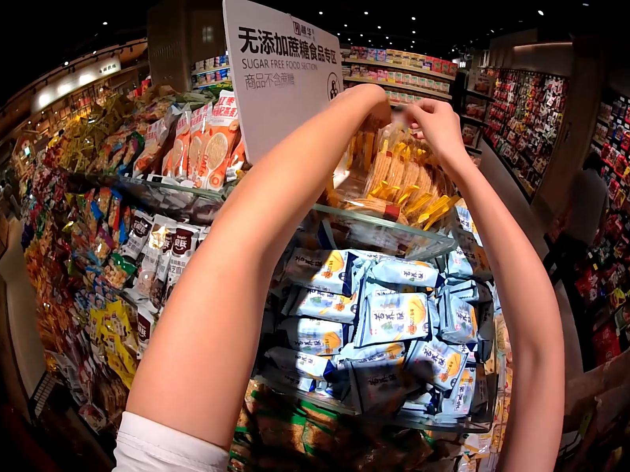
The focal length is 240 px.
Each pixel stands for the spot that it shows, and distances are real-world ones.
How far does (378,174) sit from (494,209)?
14.2 centimetres

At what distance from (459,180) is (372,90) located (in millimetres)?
142

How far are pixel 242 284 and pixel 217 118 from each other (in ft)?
0.932

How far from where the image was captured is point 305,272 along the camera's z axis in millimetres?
253

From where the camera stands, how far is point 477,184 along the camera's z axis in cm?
20.2

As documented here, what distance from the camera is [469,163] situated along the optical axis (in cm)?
21.1

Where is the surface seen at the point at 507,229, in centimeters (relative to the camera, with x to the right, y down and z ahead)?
(18.2, -0.7, 17.6)

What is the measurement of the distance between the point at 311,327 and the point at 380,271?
9.9 centimetres

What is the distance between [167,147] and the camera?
15.40 inches

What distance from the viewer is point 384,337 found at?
220 mm

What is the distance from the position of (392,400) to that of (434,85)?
8.715 feet

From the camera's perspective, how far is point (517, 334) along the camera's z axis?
155mm

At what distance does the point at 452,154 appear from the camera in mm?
220

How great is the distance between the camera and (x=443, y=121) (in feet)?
0.763

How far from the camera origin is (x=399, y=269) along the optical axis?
0.779 ft

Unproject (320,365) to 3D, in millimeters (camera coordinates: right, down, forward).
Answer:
(5, 143, 241)

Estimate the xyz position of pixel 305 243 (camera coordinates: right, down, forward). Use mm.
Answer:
(-12, 9, 298)

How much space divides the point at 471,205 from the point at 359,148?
216 millimetres
